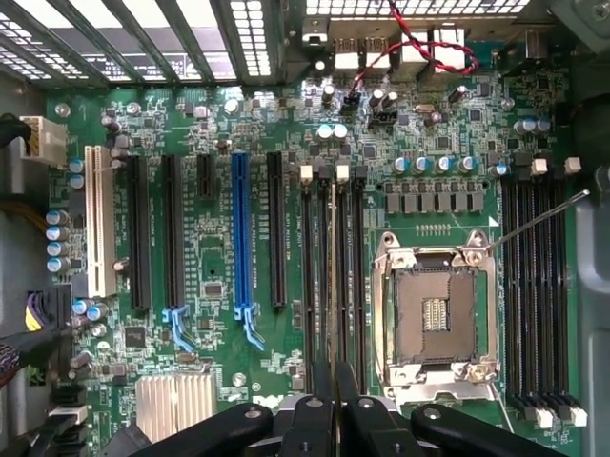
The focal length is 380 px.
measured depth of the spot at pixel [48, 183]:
22 cm
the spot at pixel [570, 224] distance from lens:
23 cm
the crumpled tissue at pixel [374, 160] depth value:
can't see any crumpled tissue
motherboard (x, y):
[218, 257]
